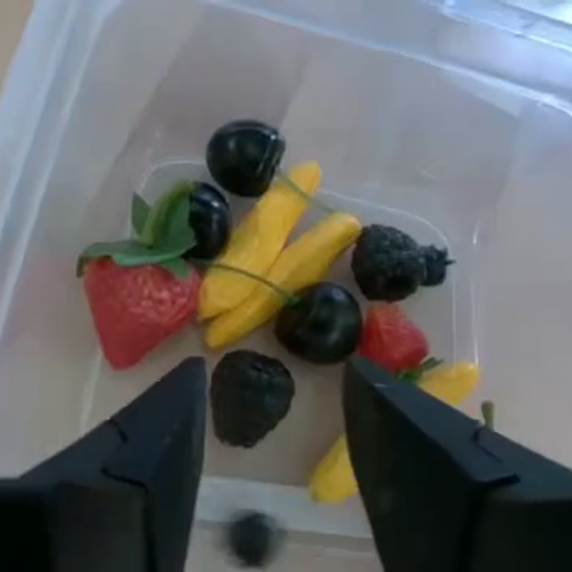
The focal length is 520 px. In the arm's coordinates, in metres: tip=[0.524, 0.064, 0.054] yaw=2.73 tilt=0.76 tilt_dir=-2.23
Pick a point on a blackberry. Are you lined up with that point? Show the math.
Blackberry: pixel (253, 396)
Spot straight below the gripper: (233, 401)
Error right in the picture ≈ 0.005 m
Error up in the picture ≈ 0.002 m
Picture right, in the arm's axes = (cos(yaw), sin(yaw)) = (cos(2.73), sin(2.73)) = (-0.916, 0.400)
Picture up, in the arm's axes = (-sin(yaw), cos(yaw)) = (-0.400, -0.916)
Move = error right × picture right + error up × picture up = 0.005 × (-0.916, 0.400) + 0.002 × (-0.400, -0.916) = (-0.005, 0.000) m
Goal = tip + move = (0.524, 0.064) + (-0.005, 0.000) = (0.519, 0.064) m
Length of the move = √((-0.005)² + 0.000²) = 0.005 m
Lined up (within 0.02 m)? 0.005 < 0.02, so yes
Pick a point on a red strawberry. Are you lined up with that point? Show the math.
Red strawberry: pixel (135, 305)
Spot straight below the gripper: (233, 401)
Error right in the picture ≈ -0.027 m
Error up in the picture ≈ 0.022 m
Picture right, in the arm's axes = (cos(yaw), sin(yaw)) = (cos(2.73), sin(2.73)) = (-0.916, 0.400)
Picture up, in the arm's axes = (-sin(yaw), cos(yaw)) = (-0.400, -0.916)
Move = error right × picture right + error up × picture up = -0.027 × (-0.916, 0.400) + 0.022 × (-0.400, -0.916) = (0.016, -0.031) m
Goal = tip + move = (0.524, 0.064) + (0.016, -0.031) = (0.540, 0.033) m
Length of the move = √(0.016² + (-0.031)²) = 0.035 m
Lined up (within 0.02 m)? 0.035 ≥ 0.02, so no
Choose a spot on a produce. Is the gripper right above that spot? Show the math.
Produce: pixel (267, 253)
Spot straight below the gripper: (233, 401)
Error right in the picture ≈ 0.010 m
Error up in the picture ≈ 0.042 m
Picture right, in the arm's axes = (cos(yaw), sin(yaw)) = (cos(2.73), sin(2.73)) = (-0.916, 0.400)
Picture up, in the arm's axes = (-sin(yaw), cos(yaw)) = (-0.400, -0.916)
Move = error right × picture right + error up × picture up = 0.010 × (-0.916, 0.400) + 0.042 × (-0.400, -0.916) = (-0.026, -0.034) m
Goal = tip + move = (0.524, 0.064) + (-0.026, -0.034) = (0.498, 0.030) m
Length of the move = √((-0.026)² + (-0.034)²) = 0.043 m
Lined up (within 0.02 m)? 0.043 ≥ 0.02, so no
